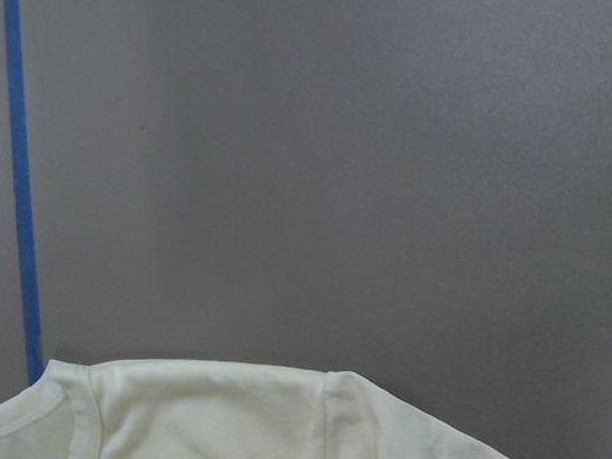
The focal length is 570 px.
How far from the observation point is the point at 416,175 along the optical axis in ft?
0.795

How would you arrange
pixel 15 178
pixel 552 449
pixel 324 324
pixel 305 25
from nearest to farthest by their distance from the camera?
pixel 552 449, pixel 324 324, pixel 305 25, pixel 15 178

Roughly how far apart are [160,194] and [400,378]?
0.143 metres

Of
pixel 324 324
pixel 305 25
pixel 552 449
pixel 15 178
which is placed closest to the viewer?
pixel 552 449

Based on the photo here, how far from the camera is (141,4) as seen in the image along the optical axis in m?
0.294

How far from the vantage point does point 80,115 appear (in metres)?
0.297

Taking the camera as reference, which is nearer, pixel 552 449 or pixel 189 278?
pixel 552 449

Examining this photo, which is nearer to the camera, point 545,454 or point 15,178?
point 545,454

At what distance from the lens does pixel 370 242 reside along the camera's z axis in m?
0.245

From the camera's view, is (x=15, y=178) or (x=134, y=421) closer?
(x=134, y=421)

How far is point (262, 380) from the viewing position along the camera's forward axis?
0.248m

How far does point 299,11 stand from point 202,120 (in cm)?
6.9

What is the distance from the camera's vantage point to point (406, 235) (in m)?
0.240

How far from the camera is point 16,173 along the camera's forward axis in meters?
0.304

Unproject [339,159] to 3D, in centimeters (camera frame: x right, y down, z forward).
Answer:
(1.5, -3.1, 25.4)

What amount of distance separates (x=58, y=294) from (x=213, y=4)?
16.5 cm

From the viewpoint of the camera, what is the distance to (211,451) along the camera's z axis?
251 millimetres

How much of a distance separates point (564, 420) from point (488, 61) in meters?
0.149

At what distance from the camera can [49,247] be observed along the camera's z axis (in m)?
0.292

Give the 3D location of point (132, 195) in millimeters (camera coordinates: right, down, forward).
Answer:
(-86, -17, 282)

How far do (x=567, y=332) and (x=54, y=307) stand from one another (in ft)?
0.782

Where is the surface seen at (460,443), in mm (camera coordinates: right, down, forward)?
(59, 82, 215)

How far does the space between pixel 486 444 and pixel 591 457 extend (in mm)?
38
